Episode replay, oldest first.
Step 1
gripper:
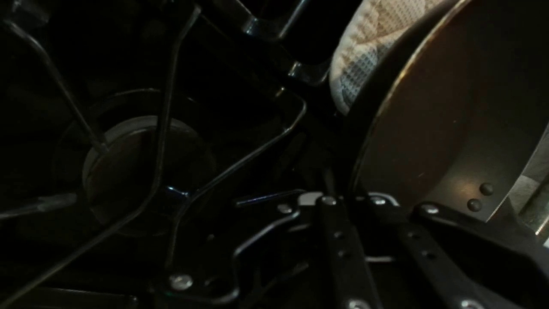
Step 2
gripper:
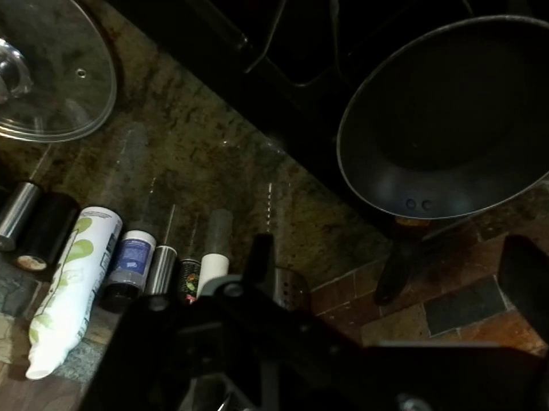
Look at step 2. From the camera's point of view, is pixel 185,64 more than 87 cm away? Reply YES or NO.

NO

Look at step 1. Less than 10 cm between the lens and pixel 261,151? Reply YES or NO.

NO

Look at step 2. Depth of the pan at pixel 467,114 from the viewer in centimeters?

36.4

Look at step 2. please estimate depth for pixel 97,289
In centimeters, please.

50.6

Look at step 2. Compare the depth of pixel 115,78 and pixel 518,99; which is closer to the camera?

pixel 518,99

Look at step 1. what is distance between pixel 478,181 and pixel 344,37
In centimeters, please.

13.0

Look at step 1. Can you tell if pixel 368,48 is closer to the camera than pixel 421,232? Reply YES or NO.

NO

